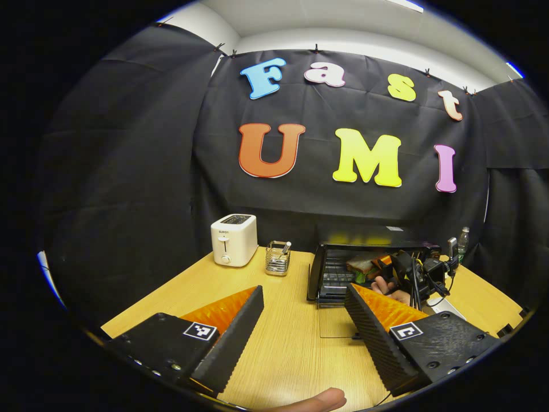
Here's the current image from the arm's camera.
[request] Along the viewing direction, how far away is the spot at (294, 134)? Report lengths in centimetres.
[reply] 73.3 centimeters
[request] Measured from the camera, is the spot at (345, 150) farther than the spot at (336, 290)? (yes/no)
[reply] yes
[request] Please determine whether the spot at (285, 118) is closer to the camera than the spot at (340, 334). (yes/no)
[reply] no
[request] Compute the depth of the spot at (445, 149) in camera coordinates. Report lengths in centimetres.
[reply] 56.5 centimeters
[request] Camera-to-spot at (326, 145) range? Report lengths in centimetres.
[reply] 71.7 centimeters
[request] Find the real distance, not the image one, between the spot at (445, 149) and the spot at (340, 334). Report lengths in centimetres.
[reply] 99.9 centimeters
